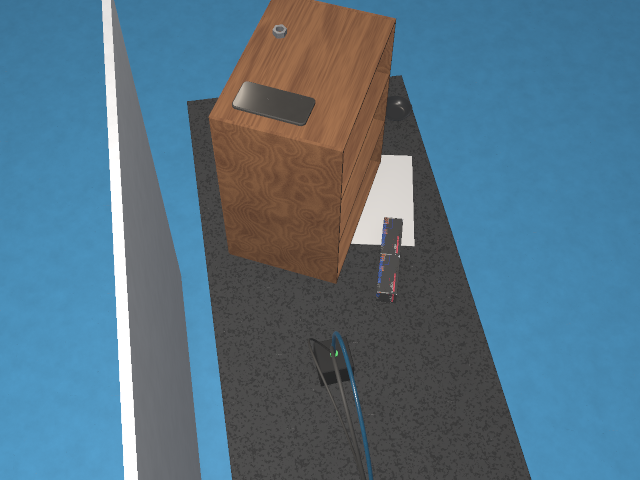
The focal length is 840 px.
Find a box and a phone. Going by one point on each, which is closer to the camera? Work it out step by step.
Box: pixel (389, 260), depth ~ 193.3 cm
Phone: pixel (274, 103), depth ~ 160.7 cm
Compare the depths: 160.7 < 193.3
Closer to the camera: phone
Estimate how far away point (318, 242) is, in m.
1.824
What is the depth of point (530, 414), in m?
2.696
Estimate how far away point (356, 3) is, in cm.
379.1
